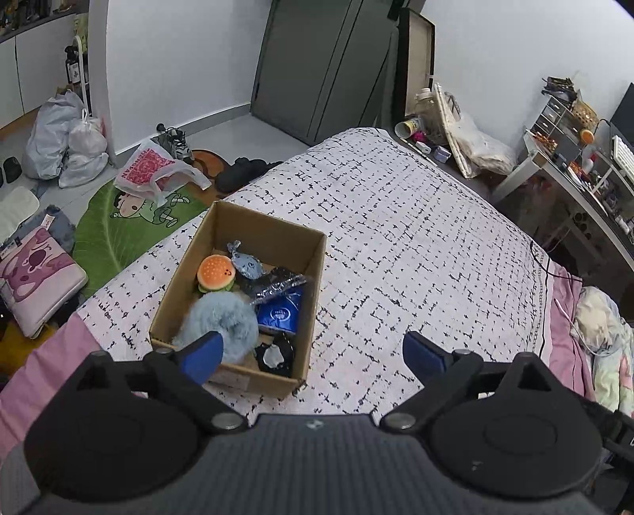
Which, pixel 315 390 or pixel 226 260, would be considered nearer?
pixel 315 390

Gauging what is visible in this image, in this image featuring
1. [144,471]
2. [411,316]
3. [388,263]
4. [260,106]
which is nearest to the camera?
[144,471]

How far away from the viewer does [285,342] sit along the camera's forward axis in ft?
1.081

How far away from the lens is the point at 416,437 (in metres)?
0.055

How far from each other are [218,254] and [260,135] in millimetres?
1317

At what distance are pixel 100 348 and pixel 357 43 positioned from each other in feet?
4.763

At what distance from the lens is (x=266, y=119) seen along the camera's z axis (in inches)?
63.85

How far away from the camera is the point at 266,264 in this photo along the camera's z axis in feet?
1.423

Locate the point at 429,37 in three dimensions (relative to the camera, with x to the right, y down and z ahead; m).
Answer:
(0.467, -0.918, 0.862)

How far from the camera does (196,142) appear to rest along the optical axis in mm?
1341

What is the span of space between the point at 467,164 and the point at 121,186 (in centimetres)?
128.4

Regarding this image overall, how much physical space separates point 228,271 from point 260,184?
0.232 meters

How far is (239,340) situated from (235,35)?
1.516 metres

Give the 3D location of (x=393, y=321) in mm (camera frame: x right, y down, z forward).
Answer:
(120, 86, 431)

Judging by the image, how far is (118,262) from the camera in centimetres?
82.9

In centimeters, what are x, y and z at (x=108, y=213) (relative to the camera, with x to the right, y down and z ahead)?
(-79.3, -19.9, 92.9)

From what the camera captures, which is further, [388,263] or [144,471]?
[388,263]

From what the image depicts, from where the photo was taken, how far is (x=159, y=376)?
7.6 cm

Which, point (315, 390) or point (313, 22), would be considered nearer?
point (315, 390)

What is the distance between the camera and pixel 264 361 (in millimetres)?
324

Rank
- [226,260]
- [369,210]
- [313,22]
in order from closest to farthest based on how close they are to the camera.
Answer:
[226,260]
[369,210]
[313,22]

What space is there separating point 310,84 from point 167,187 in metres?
0.901

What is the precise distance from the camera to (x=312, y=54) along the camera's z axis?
48.09 inches
